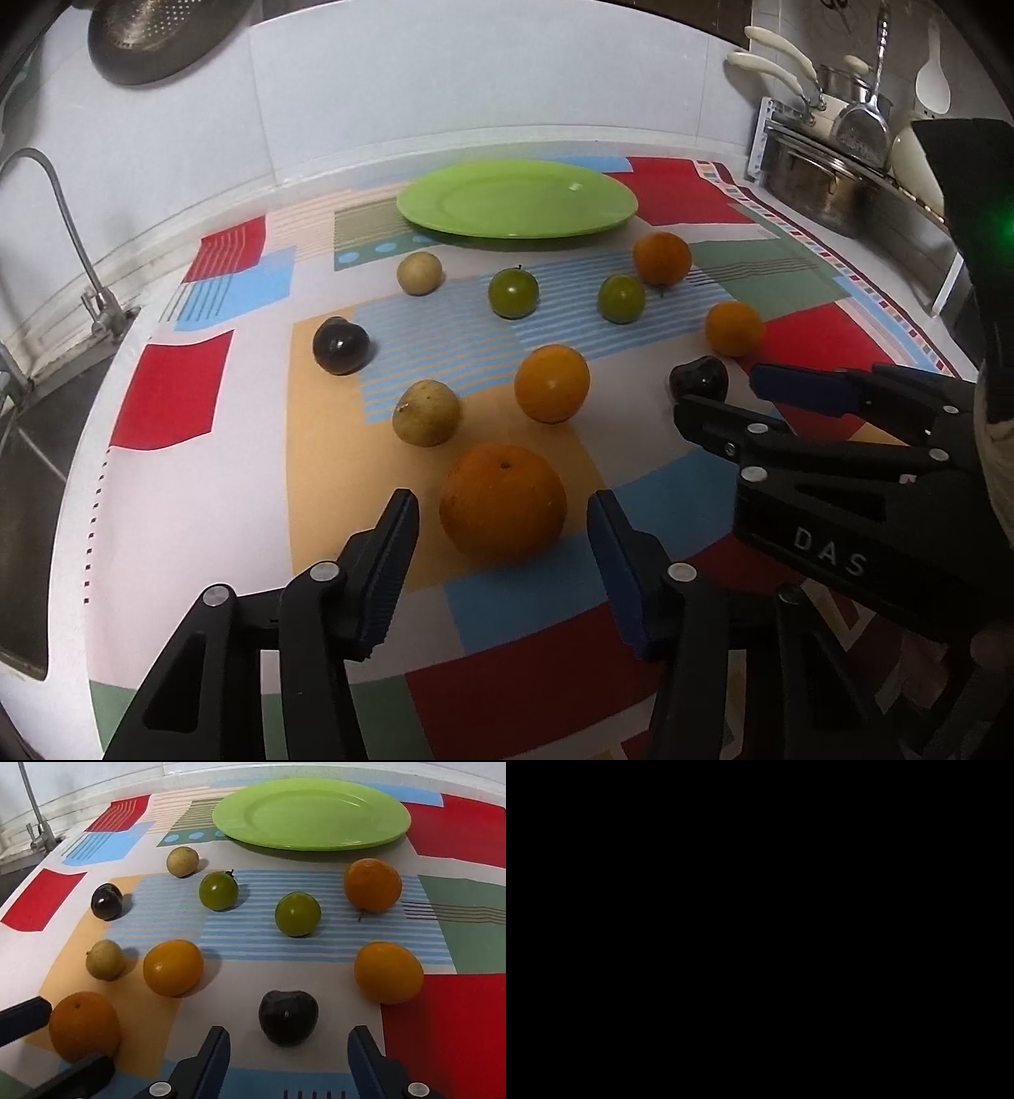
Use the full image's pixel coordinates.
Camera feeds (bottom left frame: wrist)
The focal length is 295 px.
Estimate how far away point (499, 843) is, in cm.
29.5
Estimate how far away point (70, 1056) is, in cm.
11.3
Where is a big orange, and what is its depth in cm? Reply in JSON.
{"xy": [83, 1027], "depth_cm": 11.4}
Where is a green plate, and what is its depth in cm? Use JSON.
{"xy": [312, 813], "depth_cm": 31.5}
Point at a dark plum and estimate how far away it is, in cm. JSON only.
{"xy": [289, 1016], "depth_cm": 12.8}
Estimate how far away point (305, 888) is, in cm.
22.5
